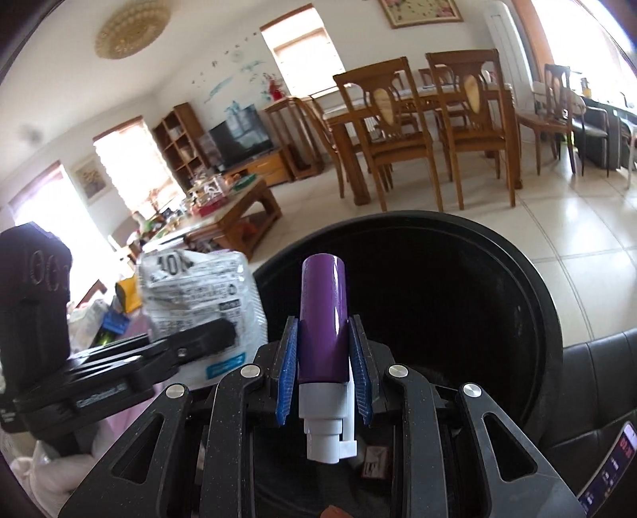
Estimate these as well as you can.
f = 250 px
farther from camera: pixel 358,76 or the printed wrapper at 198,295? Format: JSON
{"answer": "pixel 358,76"}
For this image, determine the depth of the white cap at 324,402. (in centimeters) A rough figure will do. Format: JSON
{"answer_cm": 10}
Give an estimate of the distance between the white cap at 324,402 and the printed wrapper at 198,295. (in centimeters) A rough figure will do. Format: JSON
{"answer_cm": 11}
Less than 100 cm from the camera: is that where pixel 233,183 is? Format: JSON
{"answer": false}
